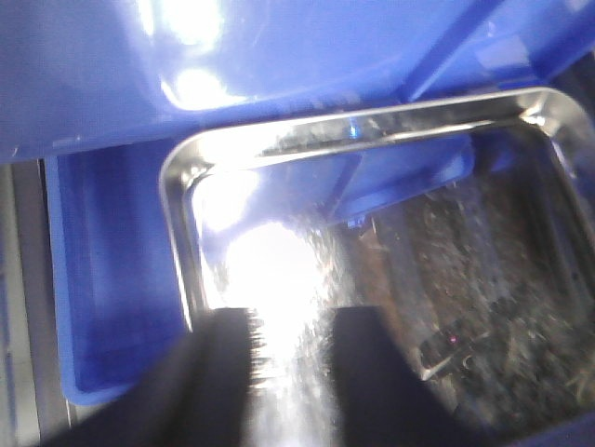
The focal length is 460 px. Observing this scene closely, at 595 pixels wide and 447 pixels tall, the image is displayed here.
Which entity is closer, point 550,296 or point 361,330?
point 361,330

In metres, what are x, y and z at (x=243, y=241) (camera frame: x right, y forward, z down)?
(-0.024, 0.259, 0.022)

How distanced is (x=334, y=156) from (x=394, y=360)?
0.656ft

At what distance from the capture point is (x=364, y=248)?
26.7 centimetres

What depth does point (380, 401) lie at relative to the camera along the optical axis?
73mm

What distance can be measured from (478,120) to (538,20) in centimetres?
6.7

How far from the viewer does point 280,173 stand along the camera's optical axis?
27.2cm

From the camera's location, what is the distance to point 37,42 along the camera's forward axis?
0.157 meters

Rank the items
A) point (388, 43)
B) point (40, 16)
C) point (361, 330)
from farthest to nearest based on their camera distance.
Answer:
point (388, 43) → point (40, 16) → point (361, 330)

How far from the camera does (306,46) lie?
20.8 centimetres

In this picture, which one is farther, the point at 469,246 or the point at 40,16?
the point at 469,246

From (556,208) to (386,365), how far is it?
257 mm

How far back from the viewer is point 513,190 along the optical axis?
293 mm

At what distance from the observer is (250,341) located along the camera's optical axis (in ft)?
0.323

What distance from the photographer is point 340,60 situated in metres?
0.227

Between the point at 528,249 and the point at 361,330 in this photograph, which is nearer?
the point at 361,330

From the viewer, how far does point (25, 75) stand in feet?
0.553

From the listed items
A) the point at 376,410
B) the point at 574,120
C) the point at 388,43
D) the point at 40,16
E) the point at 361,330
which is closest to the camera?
the point at 376,410

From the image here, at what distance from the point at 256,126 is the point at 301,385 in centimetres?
13.9

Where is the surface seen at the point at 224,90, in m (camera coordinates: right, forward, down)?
(-0.030, 0.223, -0.054)

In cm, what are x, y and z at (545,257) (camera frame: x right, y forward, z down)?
(15.4, 27.6, 3.2)

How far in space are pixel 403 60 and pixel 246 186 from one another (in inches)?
4.29

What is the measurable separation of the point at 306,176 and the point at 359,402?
0.682ft
